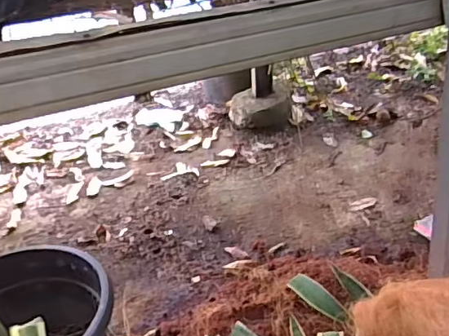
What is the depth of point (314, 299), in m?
1.065
